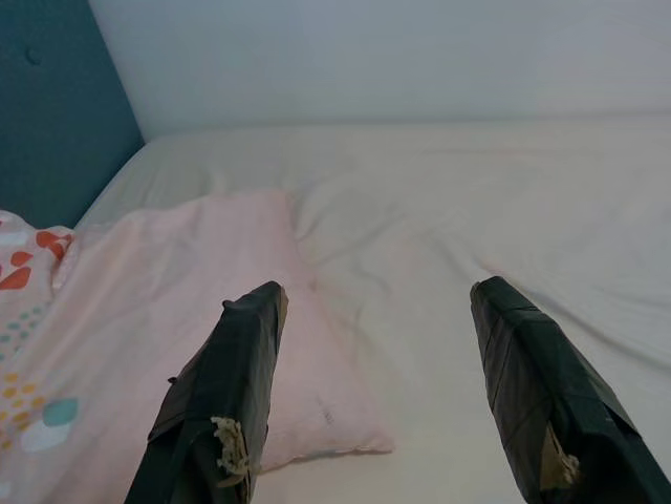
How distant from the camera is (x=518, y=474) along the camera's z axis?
0.259ft

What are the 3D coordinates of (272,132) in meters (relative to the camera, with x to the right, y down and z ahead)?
(-0.143, -0.259, 0.960)

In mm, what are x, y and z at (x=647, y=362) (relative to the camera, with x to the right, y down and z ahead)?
(344, 126, 468)

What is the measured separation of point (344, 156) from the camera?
861mm

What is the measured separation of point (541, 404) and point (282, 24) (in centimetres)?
92.8

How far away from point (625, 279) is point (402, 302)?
0.299 m

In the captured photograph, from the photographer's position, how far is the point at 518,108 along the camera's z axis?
94.0 centimetres

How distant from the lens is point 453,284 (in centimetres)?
57.8

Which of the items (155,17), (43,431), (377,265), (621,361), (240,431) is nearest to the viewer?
(240,431)

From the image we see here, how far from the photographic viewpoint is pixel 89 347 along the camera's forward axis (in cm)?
37.5

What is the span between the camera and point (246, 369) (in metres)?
0.071

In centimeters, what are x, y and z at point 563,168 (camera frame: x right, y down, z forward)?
(42.5, -14.9, 79.3)

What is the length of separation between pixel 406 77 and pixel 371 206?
352mm

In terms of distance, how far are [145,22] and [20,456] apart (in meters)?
0.829

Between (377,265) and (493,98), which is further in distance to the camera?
(493,98)

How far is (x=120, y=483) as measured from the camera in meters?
0.351

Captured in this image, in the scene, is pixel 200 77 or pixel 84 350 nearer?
pixel 84 350

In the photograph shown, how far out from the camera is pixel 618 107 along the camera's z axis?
931mm

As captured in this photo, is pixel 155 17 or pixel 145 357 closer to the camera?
pixel 145 357

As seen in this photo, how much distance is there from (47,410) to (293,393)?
0.659 ft

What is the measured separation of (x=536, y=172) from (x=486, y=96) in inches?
9.46

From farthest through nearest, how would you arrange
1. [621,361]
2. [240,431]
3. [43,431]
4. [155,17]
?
[155,17] → [621,361] → [43,431] → [240,431]

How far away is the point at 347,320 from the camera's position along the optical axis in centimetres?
54.4
